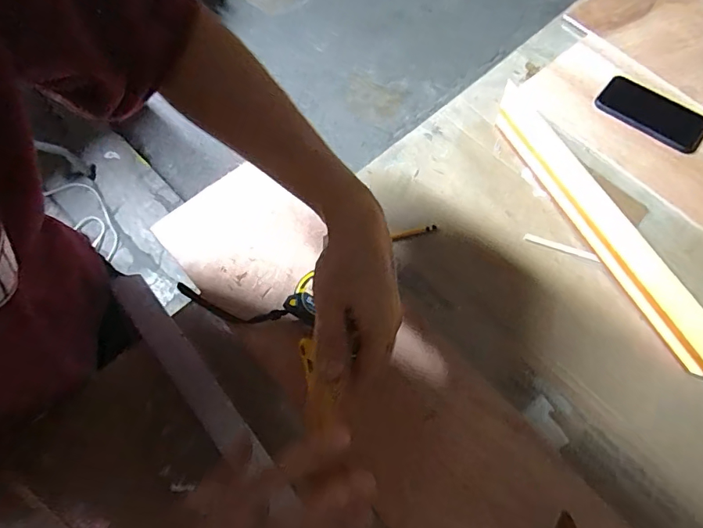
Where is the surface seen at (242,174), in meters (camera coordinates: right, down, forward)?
(-0.153, -0.126, 0.649)

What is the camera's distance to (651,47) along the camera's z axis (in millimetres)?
704

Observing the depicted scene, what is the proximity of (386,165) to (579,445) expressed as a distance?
41.8cm

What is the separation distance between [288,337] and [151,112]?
1402mm

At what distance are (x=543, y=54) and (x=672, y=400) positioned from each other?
0.54 metres

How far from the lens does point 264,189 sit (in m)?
0.63

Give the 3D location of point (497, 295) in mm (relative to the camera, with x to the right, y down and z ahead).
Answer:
(183, 39, 558)

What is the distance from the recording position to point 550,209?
0.60 meters

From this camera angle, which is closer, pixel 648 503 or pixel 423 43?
pixel 648 503

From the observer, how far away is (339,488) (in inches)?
11.66

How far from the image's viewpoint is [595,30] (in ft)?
2.36

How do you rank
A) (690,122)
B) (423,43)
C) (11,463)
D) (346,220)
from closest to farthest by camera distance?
(346,220) < (11,463) < (690,122) < (423,43)

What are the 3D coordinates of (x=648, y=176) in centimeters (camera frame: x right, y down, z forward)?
(41.4, -12.2, 60.7)

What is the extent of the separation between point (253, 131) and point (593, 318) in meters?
0.44

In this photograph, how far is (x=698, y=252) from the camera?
566 mm

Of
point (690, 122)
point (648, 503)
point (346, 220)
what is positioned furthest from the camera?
point (690, 122)

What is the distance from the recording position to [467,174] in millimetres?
633

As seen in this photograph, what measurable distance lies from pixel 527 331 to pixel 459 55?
1.45 meters

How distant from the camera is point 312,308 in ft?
1.70

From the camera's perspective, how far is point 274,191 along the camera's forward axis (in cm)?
63.2

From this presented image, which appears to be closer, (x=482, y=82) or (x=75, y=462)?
(x=75, y=462)

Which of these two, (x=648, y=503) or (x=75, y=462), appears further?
(x=75, y=462)

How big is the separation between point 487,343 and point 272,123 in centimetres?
34.9
